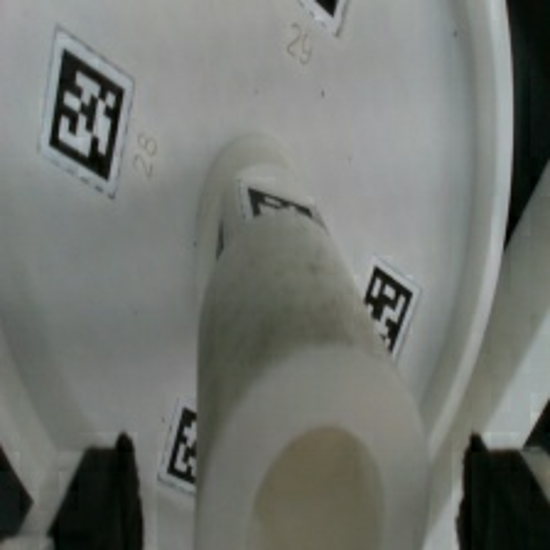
**Question:** If you stretched a string from the surface at (509, 475) straight to the surface at (357, 379), how long would it be? Report lengths in centimeters.
**Answer:** 3.5

**Question:** If you stretched a string from the surface at (379, 116) straight to the surface at (534, 374), how long would it be? Report lengths in centimeters.
**Answer:** 8.8

**Question:** If you stretched a string from the surface at (467, 249) straight to the surface at (170, 229), how long would it be? Report lengths in centimeters.
**Answer:** 12.6

**Question:** Estimate the distance between the camera and the surface at (357, 379). Report lengths in centimeters.
**Answer:** 6.5

**Question:** Depth estimate for the surface at (534, 374), please. Report lengths in centimeters.
**Answer:** 16.0

**Question:** For my depth test, please say which of the surface at (467, 249) and the surface at (170, 229) is the farther object.
**Answer:** surface at (467, 249)

**Question:** Which of the surface at (379, 116) and the surface at (509, 475) is at the greater distance from the camera?
**Answer:** surface at (379, 116)

**Question:** Camera-to-surface at (173, 394) range? Report lengths in centimeters.
**Answer:** 16.6

